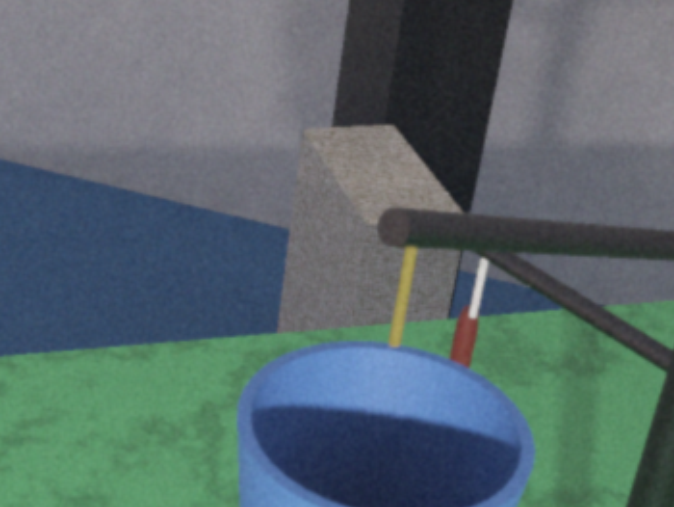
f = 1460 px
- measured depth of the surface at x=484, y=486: 13.6 inches.
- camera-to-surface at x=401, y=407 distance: 14.1 inches.
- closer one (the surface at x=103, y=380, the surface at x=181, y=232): The surface at x=103, y=380.
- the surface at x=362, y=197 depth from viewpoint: 74.2 inches.
